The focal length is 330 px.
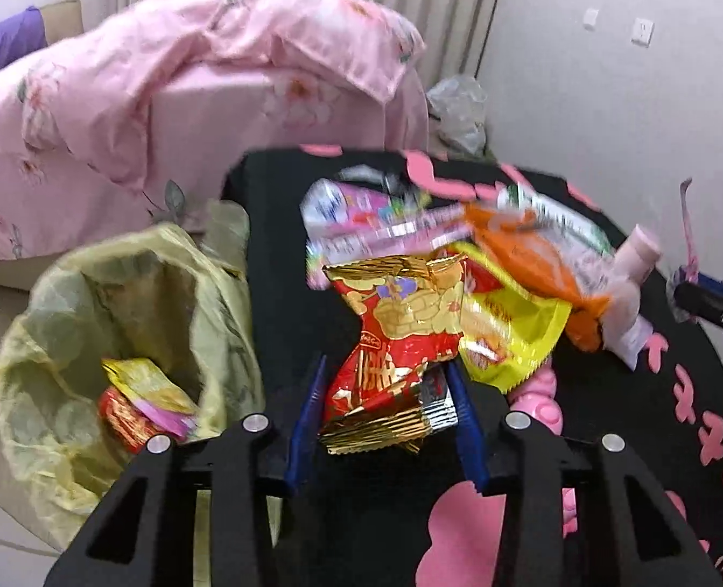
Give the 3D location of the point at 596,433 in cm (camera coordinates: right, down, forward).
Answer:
(16.0, 9.9, 17.0)

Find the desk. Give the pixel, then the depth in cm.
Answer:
(387, 540), 12.0 cm

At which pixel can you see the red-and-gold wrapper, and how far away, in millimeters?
[398, 347], 109 millimeters

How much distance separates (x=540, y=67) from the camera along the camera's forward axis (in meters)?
1.087

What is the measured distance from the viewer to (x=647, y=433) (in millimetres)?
171

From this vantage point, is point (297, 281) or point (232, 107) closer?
point (297, 281)

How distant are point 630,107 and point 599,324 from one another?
0.994 metres

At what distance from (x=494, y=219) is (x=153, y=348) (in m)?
0.319

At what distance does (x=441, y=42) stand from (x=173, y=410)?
2301 mm

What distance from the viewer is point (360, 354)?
110 mm

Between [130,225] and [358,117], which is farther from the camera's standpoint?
[130,225]

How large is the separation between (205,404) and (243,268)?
0.464 feet

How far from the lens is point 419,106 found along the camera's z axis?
486 mm

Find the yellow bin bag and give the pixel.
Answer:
(91, 325)

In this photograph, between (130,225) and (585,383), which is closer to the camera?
(585,383)

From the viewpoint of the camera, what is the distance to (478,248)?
0.666 ft

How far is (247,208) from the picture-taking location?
266 millimetres

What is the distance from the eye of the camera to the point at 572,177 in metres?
0.984

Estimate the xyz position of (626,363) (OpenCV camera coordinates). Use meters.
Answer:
(0.232, 0.066, 0.217)

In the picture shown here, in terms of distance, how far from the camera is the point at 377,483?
0.139 metres
